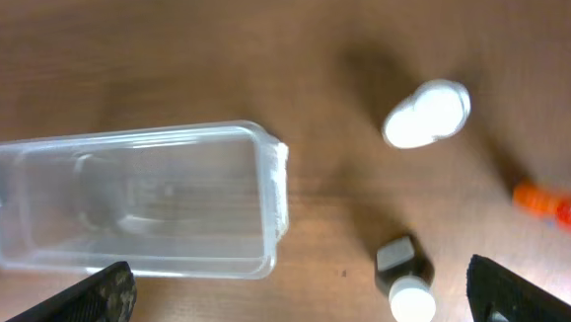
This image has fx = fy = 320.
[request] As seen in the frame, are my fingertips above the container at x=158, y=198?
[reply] No.
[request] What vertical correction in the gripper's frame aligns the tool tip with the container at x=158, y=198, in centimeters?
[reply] Move the gripper 13.7 centimeters down.
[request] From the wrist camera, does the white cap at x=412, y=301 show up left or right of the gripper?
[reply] My answer: right.
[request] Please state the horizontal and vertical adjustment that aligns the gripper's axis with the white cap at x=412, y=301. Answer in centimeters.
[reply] Move 8.9 centimeters right and 11.5 centimeters down.
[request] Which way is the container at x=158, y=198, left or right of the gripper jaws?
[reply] My answer: left.
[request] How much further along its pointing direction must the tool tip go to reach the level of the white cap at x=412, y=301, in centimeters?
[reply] That'd be 9.5 centimeters.
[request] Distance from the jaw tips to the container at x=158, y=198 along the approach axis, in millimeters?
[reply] About 274 millimeters.
